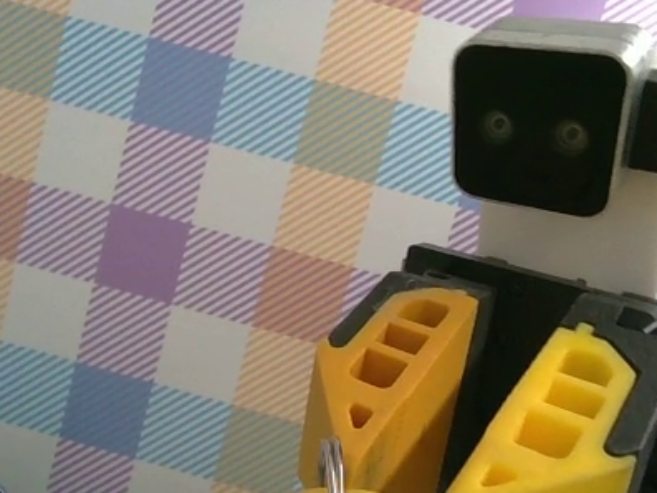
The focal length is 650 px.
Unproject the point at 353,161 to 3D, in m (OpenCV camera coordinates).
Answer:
(0.026, -0.087, 0.677)

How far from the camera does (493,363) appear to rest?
0.175 m

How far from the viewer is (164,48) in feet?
2.237

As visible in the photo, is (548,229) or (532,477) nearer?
(532,477)

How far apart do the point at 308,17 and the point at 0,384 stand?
51.3cm

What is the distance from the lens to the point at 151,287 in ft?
2.274

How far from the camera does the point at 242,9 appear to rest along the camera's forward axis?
2.217 feet

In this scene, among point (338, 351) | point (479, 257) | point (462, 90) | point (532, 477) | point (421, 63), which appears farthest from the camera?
point (421, 63)

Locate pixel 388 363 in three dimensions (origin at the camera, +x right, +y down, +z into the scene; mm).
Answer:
(13, 25, 138)

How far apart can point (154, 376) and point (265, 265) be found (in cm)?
17.1

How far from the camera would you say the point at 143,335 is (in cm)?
69.5

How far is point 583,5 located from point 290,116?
1.035 feet

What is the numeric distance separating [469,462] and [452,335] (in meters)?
0.039

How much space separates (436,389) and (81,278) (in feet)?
2.055

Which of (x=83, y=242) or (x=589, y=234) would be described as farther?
(x=83, y=242)

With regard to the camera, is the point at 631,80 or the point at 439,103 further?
the point at 439,103

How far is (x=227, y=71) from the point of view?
679mm

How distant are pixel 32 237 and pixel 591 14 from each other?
625mm

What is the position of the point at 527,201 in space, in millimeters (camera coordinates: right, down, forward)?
(51, -11, 166)

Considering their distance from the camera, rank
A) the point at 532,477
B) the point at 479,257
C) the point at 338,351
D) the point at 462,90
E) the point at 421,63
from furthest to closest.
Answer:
the point at 421,63 → the point at 479,257 → the point at 462,90 → the point at 338,351 → the point at 532,477

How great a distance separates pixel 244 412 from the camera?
0.691 m

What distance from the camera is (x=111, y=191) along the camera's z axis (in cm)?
69.2

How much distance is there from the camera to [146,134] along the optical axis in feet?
2.255
